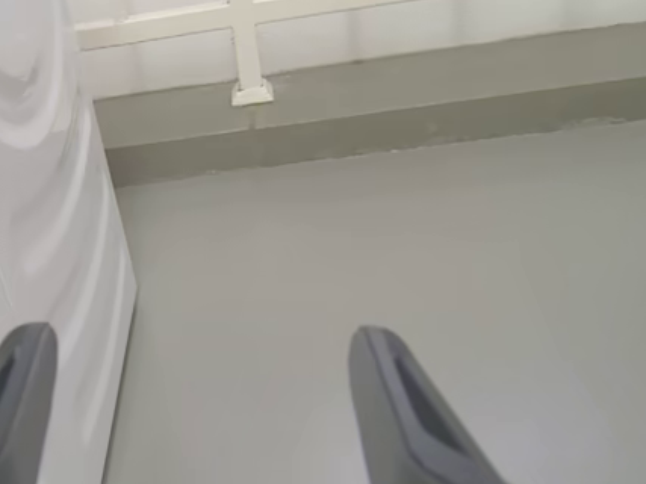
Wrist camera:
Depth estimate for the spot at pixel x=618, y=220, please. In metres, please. 1.045 metres.
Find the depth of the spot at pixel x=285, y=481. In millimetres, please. 696 millimetres.
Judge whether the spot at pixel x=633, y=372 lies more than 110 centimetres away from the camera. No.
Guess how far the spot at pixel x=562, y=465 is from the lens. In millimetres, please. 702 millimetres.
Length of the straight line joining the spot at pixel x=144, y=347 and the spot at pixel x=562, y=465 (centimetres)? 47.0 centimetres.
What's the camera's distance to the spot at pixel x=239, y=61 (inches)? 51.0 inches.
